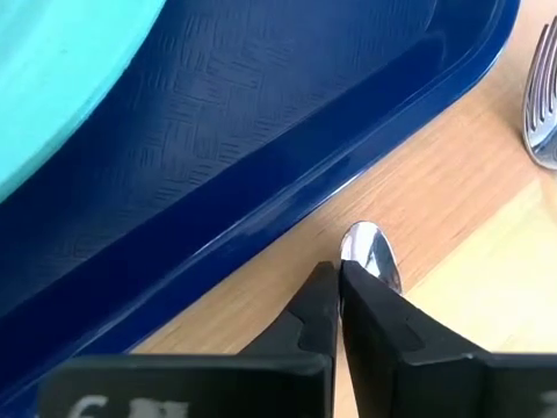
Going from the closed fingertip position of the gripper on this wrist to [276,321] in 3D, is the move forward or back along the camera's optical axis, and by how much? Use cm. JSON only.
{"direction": "back", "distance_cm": 3.9}

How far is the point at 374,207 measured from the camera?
13.5 centimetres

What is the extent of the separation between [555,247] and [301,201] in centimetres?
13.1

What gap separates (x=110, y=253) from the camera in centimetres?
10.8

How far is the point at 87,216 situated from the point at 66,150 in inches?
0.75

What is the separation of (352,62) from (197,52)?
0.176ft

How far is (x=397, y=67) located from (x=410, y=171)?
0.124ft

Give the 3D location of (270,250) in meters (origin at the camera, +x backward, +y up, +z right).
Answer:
(-0.123, -0.013, -0.002)

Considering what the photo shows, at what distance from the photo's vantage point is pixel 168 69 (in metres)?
0.115

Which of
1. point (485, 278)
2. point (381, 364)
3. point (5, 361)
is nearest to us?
point (381, 364)

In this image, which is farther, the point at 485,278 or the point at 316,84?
the point at 485,278

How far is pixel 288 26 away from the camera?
0.414 feet

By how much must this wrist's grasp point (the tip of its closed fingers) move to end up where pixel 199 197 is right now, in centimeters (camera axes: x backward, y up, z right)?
(-0.6, 2.4, -4.0)

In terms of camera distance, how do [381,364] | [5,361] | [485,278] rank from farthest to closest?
[485,278]
[5,361]
[381,364]

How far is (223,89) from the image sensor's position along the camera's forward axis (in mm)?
119

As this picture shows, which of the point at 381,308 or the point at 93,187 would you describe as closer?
the point at 381,308

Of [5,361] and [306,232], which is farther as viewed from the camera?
[306,232]

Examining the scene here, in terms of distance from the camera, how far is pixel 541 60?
151 millimetres

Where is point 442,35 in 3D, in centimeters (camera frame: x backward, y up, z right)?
(-13.7, 6.5, 6.2)

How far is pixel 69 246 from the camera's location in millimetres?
106

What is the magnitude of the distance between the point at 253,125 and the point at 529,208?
0.414 ft

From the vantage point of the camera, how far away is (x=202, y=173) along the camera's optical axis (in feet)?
0.385

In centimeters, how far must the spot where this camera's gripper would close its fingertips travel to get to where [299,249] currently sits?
2.1

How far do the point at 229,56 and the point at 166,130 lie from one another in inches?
1.22

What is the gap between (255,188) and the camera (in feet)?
0.372

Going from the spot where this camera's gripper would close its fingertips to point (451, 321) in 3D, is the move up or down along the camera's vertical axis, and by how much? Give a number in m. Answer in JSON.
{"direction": "down", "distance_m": 0.024}

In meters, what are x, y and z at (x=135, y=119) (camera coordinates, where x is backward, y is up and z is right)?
(-0.112, 0.026, -0.042)
